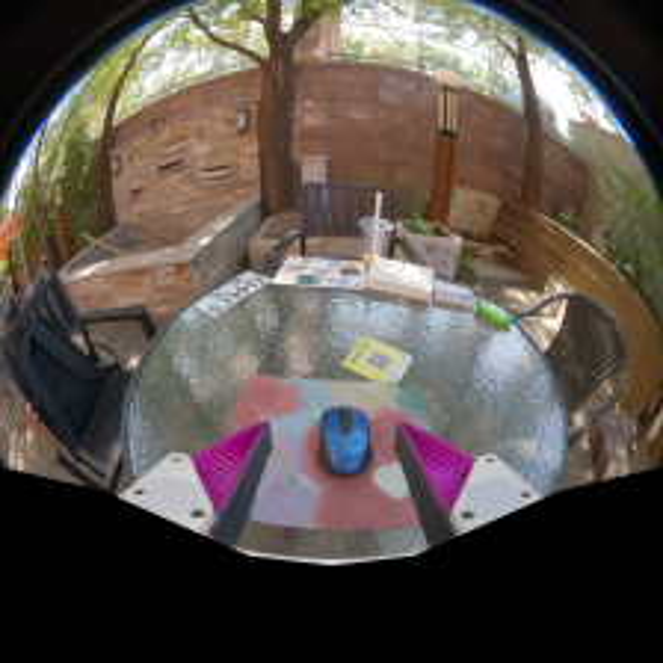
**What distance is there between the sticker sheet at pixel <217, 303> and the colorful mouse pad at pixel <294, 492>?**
0.415 m

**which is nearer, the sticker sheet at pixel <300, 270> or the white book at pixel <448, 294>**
the white book

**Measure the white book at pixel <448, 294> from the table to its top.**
0.022 m

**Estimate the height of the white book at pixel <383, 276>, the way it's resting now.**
0.033 m

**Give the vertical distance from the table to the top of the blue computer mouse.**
0.040 m

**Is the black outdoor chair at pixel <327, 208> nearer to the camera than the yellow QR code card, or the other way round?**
the yellow QR code card

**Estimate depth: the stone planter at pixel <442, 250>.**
1.669 m

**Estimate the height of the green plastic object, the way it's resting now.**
0.024 m

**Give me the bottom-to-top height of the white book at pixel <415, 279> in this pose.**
0.031 m

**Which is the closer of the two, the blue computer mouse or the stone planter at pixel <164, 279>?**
the blue computer mouse

